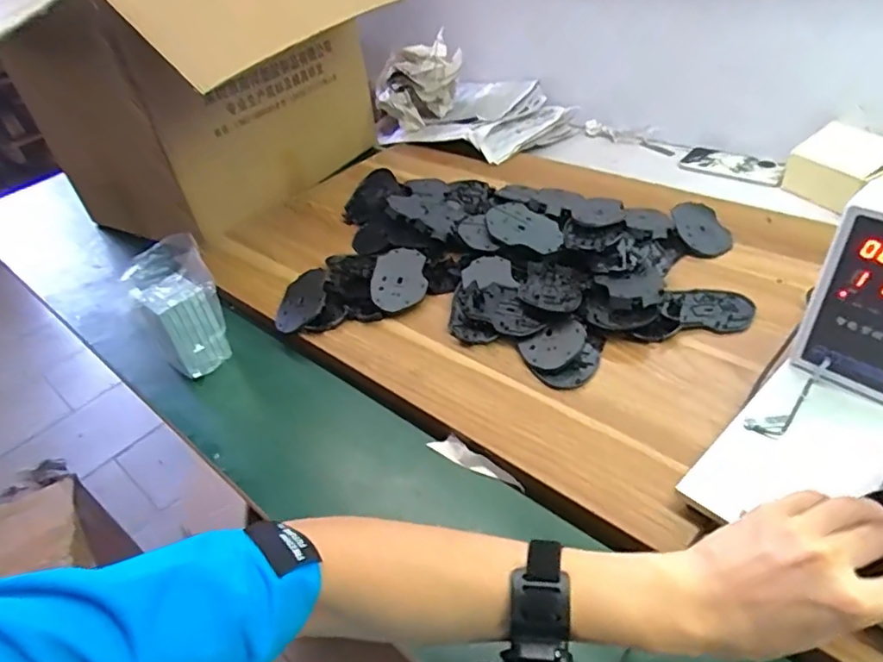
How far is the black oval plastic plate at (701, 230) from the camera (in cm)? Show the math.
Edge pixels: (681, 203), (719, 256)
Actual size ≈ 9.4 cm
Size in pixels = sqrt((719 - 681)^2 + (256 - 203)^2) = 65 px
Focal length ≈ 570 px
Distance from the camera = focal length * actual size / size in pixels = 570 * 9.4 / 65 = 82.4 cm
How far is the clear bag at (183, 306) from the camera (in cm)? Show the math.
Edge pixels: (151, 246), (214, 371)
Actual size ≈ 17.4 cm
Size in pixels = sqrt((214 - 151)^2 + (371 - 246)^2) = 140 px
Distance from the camera = focal length * actual size / size in pixels = 570 * 17.4 / 140 = 70.8 cm
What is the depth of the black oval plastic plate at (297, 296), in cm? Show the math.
Edge pixels: (319, 267), (288, 334)
Actual size ≈ 9.9 cm
Size in pixels = sqrt((319 - 288)^2 + (334 - 267)^2) = 74 px
Distance from the camera = focal length * actual size / size in pixels = 570 * 9.9 / 74 = 76.3 cm
